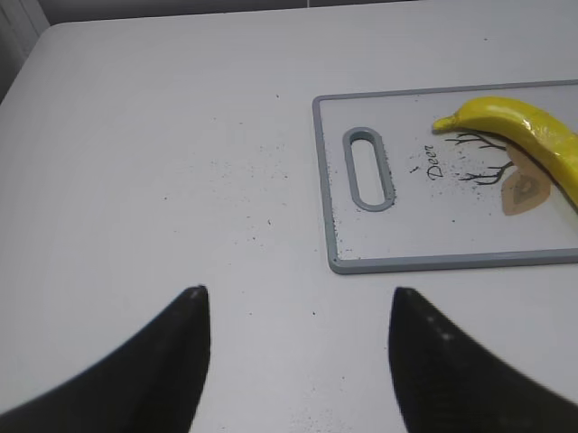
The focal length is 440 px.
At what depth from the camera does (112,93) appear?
534mm

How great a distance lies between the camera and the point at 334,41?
582 millimetres

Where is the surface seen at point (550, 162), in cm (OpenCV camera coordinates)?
(23.7, -3.7, 41.0)

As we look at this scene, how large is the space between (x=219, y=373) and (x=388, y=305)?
0.14m

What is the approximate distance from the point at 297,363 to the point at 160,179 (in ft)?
0.76

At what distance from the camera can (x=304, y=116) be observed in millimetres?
494

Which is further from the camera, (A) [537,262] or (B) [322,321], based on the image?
(A) [537,262]

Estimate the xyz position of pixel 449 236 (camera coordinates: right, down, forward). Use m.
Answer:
(0.136, 0.029, 0.383)

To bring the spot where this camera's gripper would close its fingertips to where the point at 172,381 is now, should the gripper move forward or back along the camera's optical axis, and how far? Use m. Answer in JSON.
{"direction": "back", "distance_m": 0.023}

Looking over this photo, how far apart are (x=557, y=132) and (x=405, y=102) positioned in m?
0.15

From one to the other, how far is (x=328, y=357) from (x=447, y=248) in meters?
0.14

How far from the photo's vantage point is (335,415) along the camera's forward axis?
0.31m

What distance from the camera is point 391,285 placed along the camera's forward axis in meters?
0.36

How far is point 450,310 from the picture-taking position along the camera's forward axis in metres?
0.10

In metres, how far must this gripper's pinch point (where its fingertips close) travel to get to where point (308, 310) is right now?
0.24

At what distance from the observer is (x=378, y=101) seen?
0.50m

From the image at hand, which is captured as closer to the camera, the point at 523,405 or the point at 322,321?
the point at 523,405

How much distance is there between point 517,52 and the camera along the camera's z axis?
54.7 centimetres

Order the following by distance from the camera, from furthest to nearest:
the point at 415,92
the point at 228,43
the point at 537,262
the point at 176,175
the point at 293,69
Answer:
1. the point at 228,43
2. the point at 293,69
3. the point at 415,92
4. the point at 176,175
5. the point at 537,262

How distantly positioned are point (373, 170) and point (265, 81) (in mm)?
187

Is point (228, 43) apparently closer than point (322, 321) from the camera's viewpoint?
No

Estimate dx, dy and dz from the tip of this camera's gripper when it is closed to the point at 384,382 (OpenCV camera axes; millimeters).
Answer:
(64, 95, 197)

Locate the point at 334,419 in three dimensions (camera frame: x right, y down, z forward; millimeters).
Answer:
(29, 147, 304)

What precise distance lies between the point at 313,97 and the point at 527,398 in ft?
1.54

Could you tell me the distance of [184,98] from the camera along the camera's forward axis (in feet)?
1.72

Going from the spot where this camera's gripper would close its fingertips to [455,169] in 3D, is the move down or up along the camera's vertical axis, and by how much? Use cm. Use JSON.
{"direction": "up", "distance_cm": 6.5}

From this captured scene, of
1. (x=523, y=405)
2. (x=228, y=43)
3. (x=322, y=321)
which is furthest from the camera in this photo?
(x=228, y=43)
